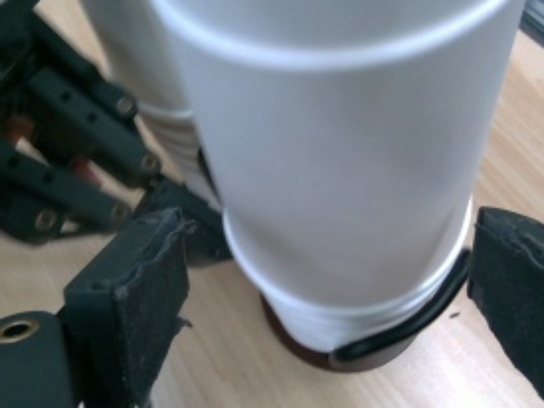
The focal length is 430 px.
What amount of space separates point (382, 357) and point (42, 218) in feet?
0.642

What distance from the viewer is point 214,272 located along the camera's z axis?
30.2 cm

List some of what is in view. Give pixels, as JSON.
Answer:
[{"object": "cups", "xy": [341, 153]}, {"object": "black wire holder", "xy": [410, 321]}]

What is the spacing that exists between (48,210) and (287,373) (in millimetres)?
183

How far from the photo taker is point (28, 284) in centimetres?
31.9

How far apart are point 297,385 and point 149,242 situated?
215 mm

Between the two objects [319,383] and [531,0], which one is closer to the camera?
[319,383]

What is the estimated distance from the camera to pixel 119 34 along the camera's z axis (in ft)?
0.502

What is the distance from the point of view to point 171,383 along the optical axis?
27.5 centimetres

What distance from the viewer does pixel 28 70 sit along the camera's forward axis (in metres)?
0.140

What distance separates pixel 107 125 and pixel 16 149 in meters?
0.030

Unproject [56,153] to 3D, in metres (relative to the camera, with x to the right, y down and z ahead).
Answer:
(-0.078, -0.018, 0.161)

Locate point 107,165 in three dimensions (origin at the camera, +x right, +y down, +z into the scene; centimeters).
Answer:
(-6.0, -1.4, 16.1)

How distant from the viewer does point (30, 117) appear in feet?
0.488

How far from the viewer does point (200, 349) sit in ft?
0.922

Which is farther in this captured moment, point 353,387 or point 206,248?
point 353,387

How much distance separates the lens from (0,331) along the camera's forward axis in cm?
6.5

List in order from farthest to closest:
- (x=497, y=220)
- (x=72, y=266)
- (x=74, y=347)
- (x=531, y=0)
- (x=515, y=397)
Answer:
(x=531, y=0) > (x=72, y=266) > (x=515, y=397) > (x=497, y=220) > (x=74, y=347)
